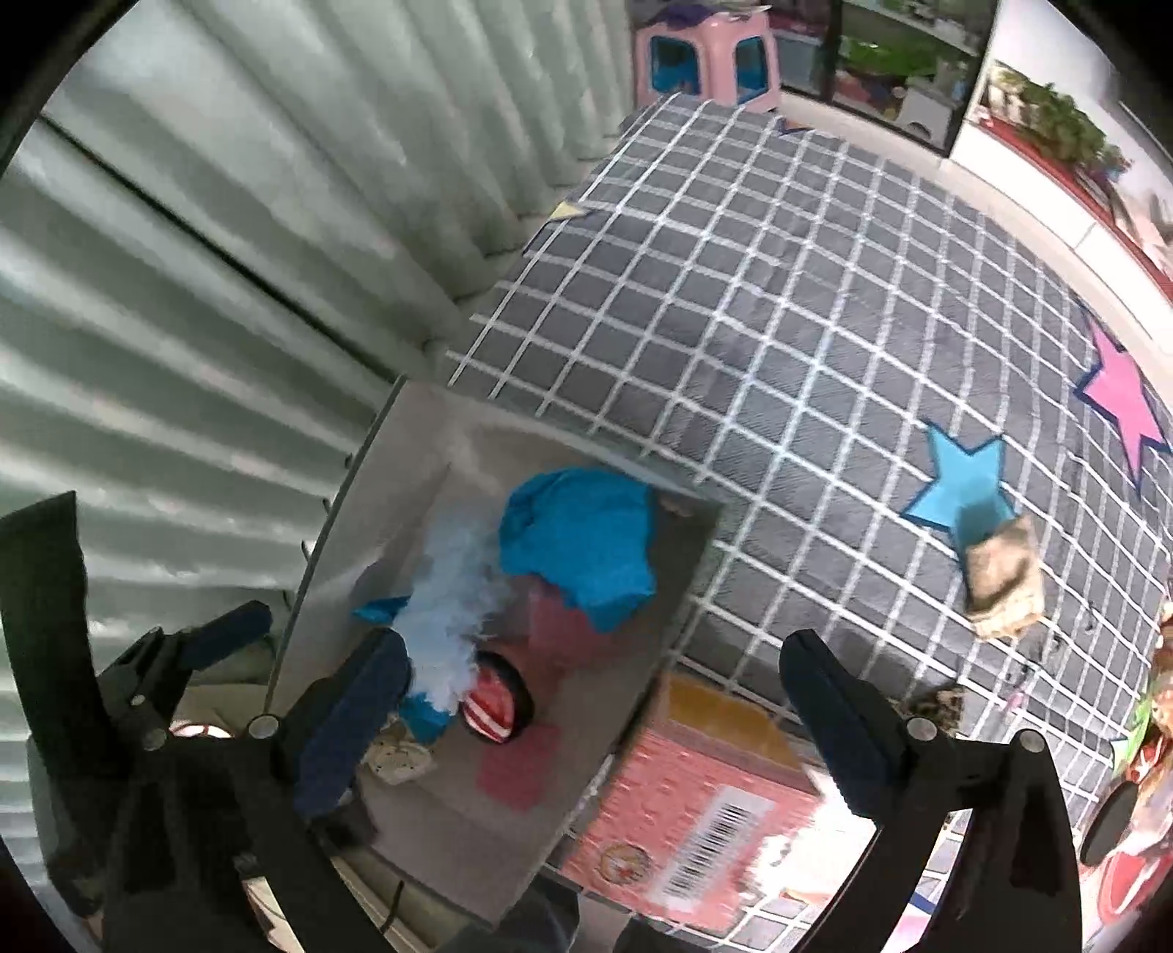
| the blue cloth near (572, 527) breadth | 7.0cm |
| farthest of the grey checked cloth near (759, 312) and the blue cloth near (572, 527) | the grey checked cloth |
